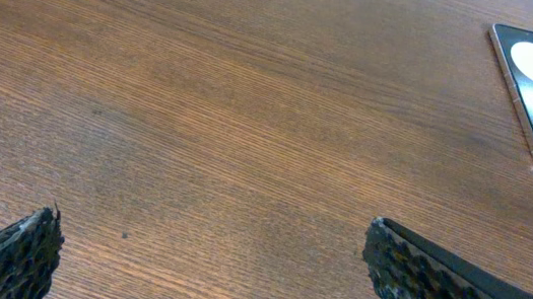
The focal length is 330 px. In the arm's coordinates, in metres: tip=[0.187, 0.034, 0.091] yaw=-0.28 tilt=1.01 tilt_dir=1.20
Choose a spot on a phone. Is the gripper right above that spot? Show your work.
Phone: pixel (518, 42)
Spot straight below the gripper: (190, 272)
Error right in the image ≈ 0.318 m
Error up in the image ≈ 0.217 m
Image right, in the arm's axes = (cos(yaw), sin(yaw)) = (cos(-0.28), sin(-0.28)) = (0.961, -0.276)
Image up, in the arm's axes = (-sin(yaw), cos(yaw)) = (0.276, 0.961)
Move = error right × image right + error up × image up = 0.318 × (0.961, -0.276) + 0.217 × (0.276, 0.961) = (0.365, 0.121) m
New position = tip + move = (0.187, 0.034) + (0.365, 0.121) = (0.552, 0.155) m
Distance to move = √(0.365² + 0.121²) = 0.385 m
Lined up (within 0.02 m)? 0.385 ≥ 0.02, so no
